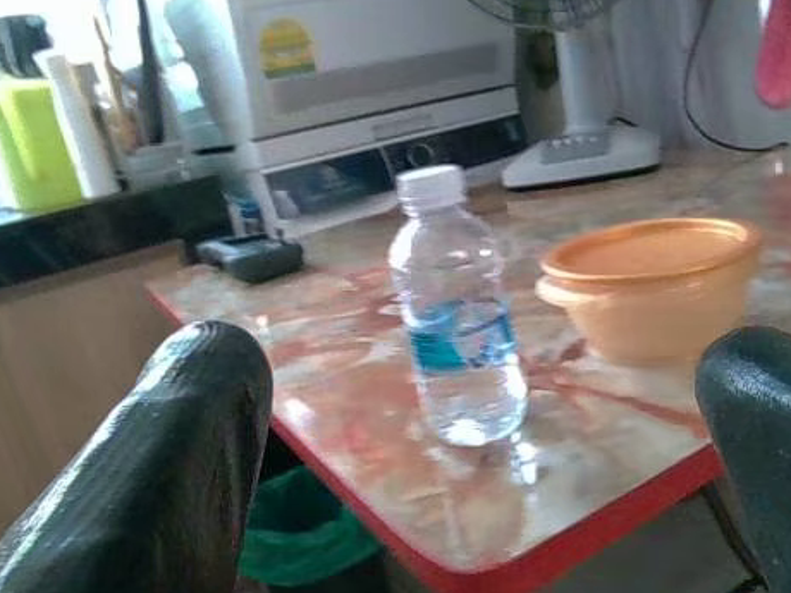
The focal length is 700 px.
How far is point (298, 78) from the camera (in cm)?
115.1
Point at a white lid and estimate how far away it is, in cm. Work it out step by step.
Location: (425, 189)
Edges: (398, 194), (465, 181)
Apparent size = sqrt((465 - 398)**2 + (194 - 181)**2) = 68 px
Physical size ~ 3.4 cm
Depth = focal length * physical size / apparent size = 700 * 3.4 / 68 = 35.0 cm
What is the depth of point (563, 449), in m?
0.350
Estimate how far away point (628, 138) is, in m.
1.025
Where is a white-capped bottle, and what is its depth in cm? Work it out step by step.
Location: (444, 255)
Edges: (425, 169), (485, 441)
Apparent size = sqrt((485 - 425)**2 + (441 - 169)**2) = 279 px
Physical size ~ 14.0 cm
Depth = focal length * physical size / apparent size = 700 * 14.0 / 279 = 35.1 cm
